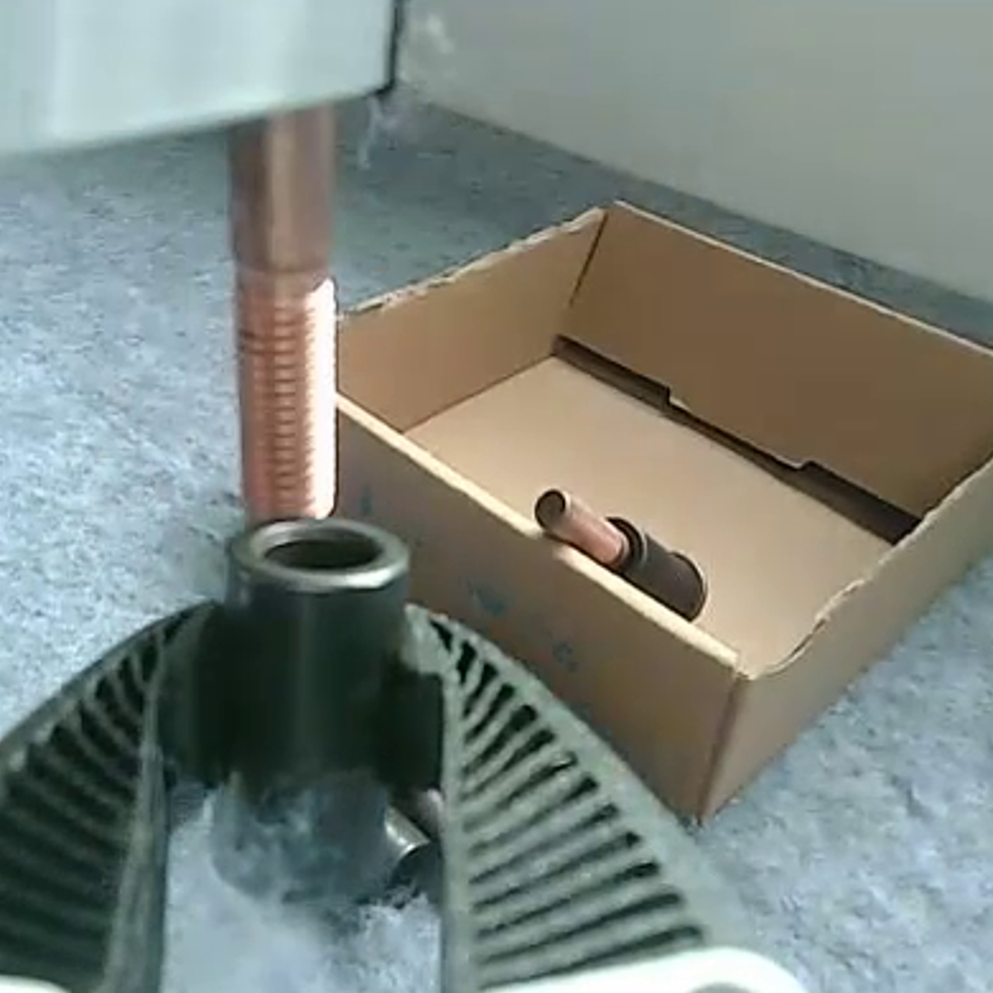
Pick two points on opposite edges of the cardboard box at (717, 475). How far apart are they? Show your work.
Physical size ≈ 16.0 cm
Edges: (462, 267), (904, 627)
Apparent size = √((904 − 462)² + (627 − 267)²) = 570 px
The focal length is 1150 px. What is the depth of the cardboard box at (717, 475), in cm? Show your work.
Distance = focal length × physical size ÷ apparent size = 1150 × 16.0 ÷ 570 = 32.3 cm
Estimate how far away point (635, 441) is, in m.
0.364
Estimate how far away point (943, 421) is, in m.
0.317
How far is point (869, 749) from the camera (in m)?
0.268
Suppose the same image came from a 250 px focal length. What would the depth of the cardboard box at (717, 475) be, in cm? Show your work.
Distance = focal length × physical size ÷ apparent size = 250 × 16.0 ÷ 570 = 7.0 cm
